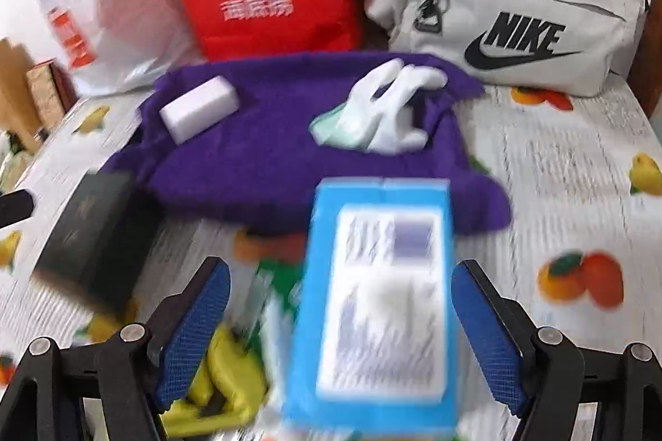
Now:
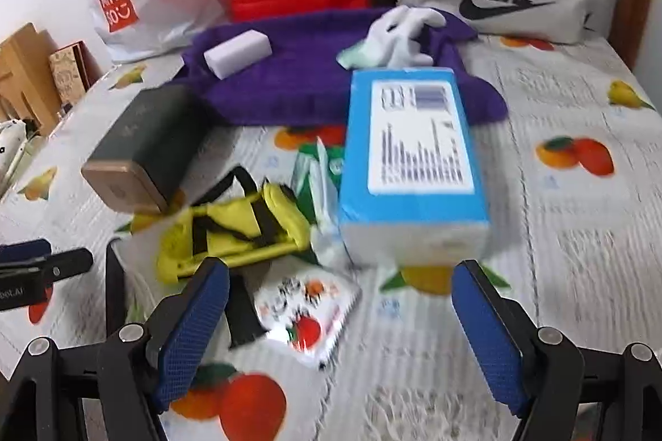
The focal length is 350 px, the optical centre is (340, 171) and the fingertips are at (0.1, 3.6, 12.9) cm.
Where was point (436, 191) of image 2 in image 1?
[399, 401]
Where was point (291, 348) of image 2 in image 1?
out of view
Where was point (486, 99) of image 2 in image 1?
[485, 202]
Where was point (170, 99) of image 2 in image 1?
[115, 192]
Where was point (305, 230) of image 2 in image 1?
[253, 400]
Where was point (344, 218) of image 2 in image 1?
[291, 408]
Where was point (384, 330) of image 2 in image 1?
out of view
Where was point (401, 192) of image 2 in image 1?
[355, 401]
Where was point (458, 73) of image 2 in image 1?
[454, 177]
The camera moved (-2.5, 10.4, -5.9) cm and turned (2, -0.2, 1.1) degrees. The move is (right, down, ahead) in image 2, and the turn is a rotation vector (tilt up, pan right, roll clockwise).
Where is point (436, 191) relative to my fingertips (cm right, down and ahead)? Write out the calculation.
Match in image 1: (399, 401)
Lens distortion: too large to triangulate
Depth ~ 20.0 cm
Right of the camera ~ 5.7 cm
Down from the camera ~ 1.2 cm
From the fingertips = (right, down, depth) - fingertips = (5.7, 1.2, 20.0) - (0.1, 3.6, 12.9) = (5.6, -2.4, 7.1) cm
Would the fingertips close on that exact spot? no
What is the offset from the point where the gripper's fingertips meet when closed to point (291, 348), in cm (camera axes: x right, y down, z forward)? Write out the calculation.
Match in image 1: out of view, so can't triangulate
Depth ~ 19.7 cm
Right of the camera ~ -3.1 cm
Down from the camera ~ 11.1 cm
From the fingertips = (right, down, depth) - fingertips = (-3.1, 11.1, 19.7) - (0.1, 3.6, 12.9) = (-3.2, 7.5, 6.8) cm
Would the fingertips close on that exact spot? no
